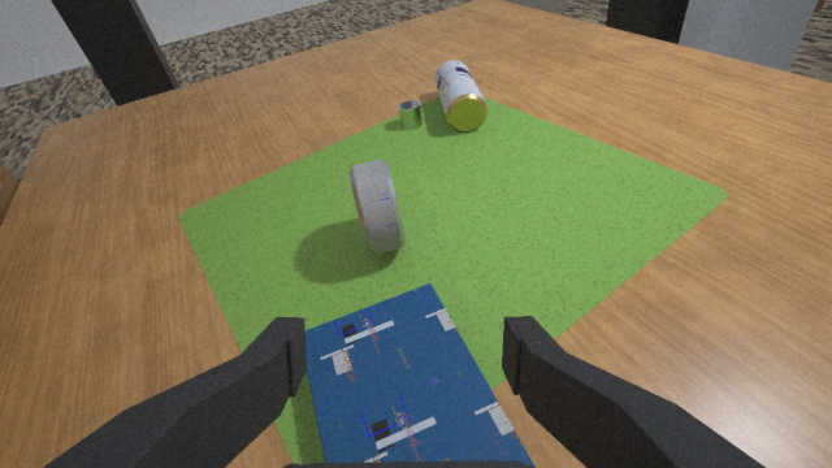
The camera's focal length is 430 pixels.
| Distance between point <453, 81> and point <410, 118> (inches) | 3.0 |
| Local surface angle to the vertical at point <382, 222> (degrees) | 17 |
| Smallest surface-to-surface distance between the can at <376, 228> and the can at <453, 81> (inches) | 6.6 |
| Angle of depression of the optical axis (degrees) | 41 |
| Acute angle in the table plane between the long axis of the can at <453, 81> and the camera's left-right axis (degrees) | 85 |
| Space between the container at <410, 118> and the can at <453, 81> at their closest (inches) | 1.2 |
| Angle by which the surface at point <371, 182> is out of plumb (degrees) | 67 |
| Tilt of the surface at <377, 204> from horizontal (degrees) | 51 |
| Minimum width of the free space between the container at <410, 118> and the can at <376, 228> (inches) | 7.2 |
